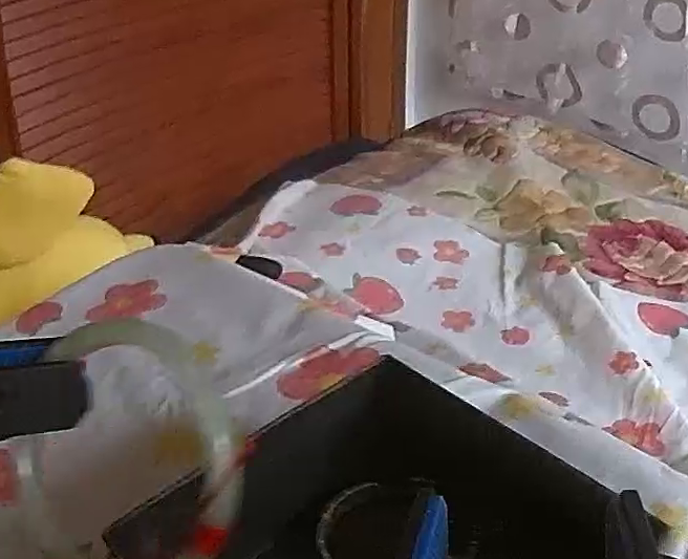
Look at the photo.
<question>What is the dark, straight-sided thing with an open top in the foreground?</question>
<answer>An open black box</answer>
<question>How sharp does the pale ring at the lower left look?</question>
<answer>Blurry, especially along its edges</answer>
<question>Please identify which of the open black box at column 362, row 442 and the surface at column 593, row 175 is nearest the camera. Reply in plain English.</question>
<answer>The open black box at column 362, row 442 is nearer.</answer>
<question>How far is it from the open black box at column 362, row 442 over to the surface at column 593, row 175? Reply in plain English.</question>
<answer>roughly 1032 mm</answer>
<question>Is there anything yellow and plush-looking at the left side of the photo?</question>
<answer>Yes, a soft-looking yellow object sits at the left.</answer>
